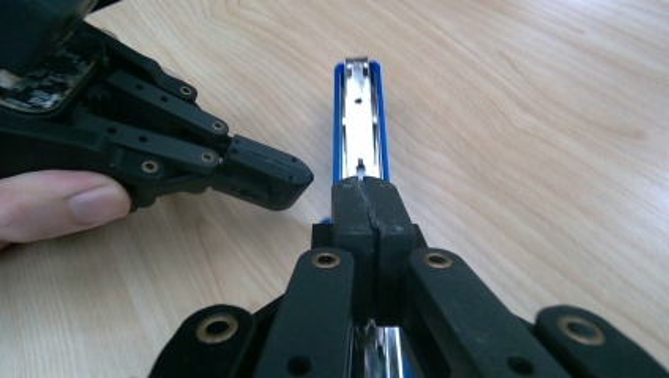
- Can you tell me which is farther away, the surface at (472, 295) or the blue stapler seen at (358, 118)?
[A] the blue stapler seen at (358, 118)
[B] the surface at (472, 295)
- A
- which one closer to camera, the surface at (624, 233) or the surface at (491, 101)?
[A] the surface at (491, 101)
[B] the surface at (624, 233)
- B
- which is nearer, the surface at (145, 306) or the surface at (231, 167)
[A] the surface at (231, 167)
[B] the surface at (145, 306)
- A
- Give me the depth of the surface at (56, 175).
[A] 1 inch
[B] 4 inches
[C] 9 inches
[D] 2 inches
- B
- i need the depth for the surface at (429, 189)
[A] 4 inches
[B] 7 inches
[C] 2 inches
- B
